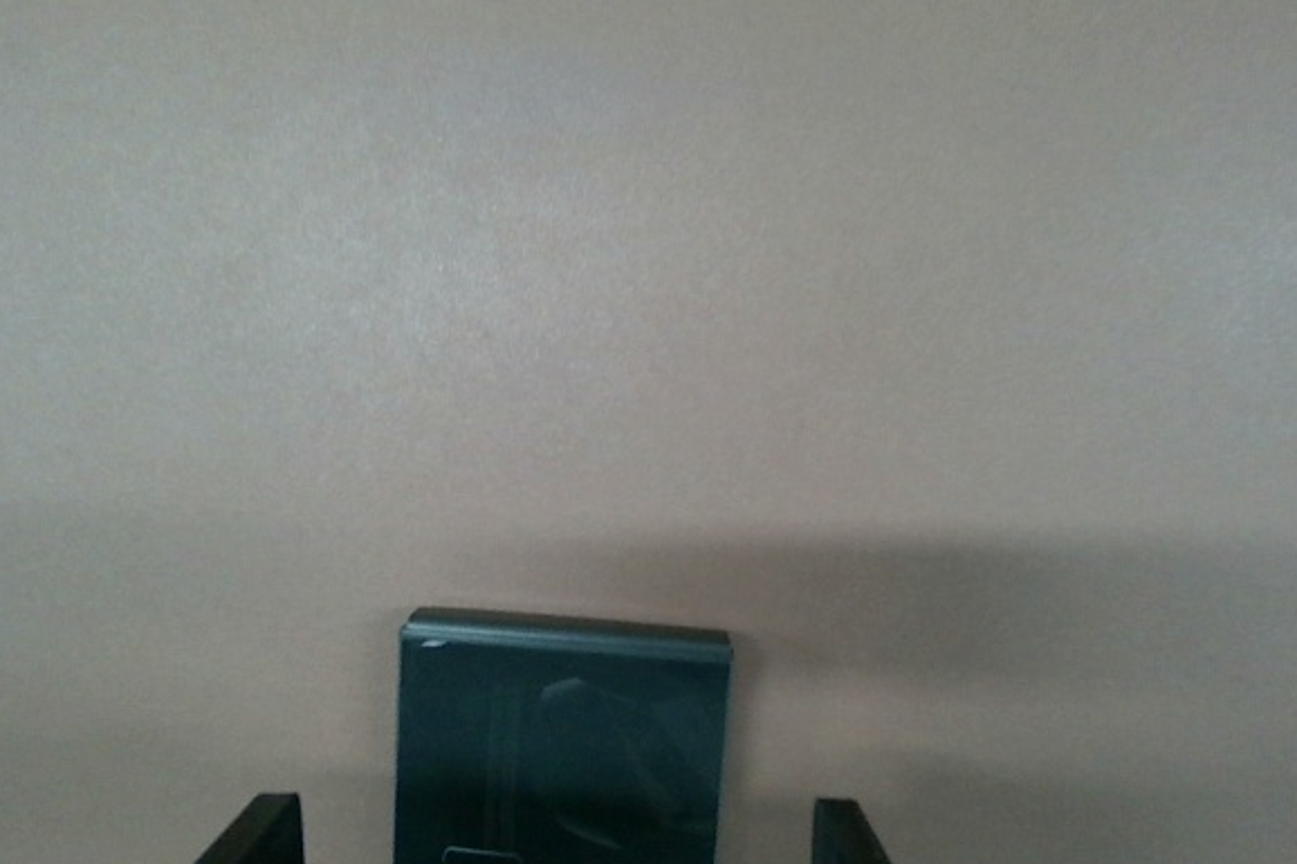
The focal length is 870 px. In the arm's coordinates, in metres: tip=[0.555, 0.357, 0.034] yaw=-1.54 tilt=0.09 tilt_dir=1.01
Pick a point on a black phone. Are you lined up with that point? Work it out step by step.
Black phone: at (562, 748)
Where the gripper would land: (581, 770)
Error right in the picture ~ -0.004 m
Error up in the picture ~ 0.005 m
Picture right, in the arm's axes = (cos(yaw), sin(yaw)) = (cos(-1.54), sin(-1.54)) = (0.031, -1.000)
Picture up, in the arm's axes = (-sin(yaw), cos(yaw)) = (1.000, 0.031)
Move = error right * picture right + error up * picture up = -0.004 * (0.031, -1.000) + 0.005 * (1.000, 0.031) = (0.005, 0.004) m
New position = tip + move = (0.555, 0.357) + (0.005, 0.004) = (0.560, 0.361) m
Length of the move = sqrt(0.005**2 + 0.004**2) = 0.006 m
Lined up (within 0.02 m)? 0.006 < 0.02, so yes
